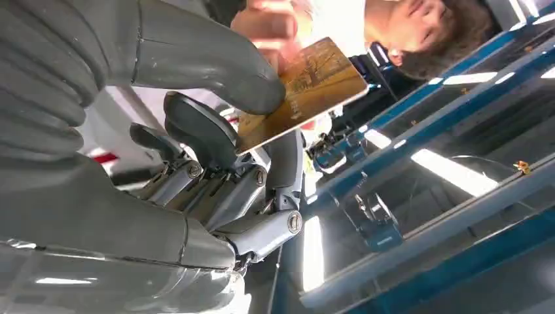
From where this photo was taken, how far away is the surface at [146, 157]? About 4.4 feet.
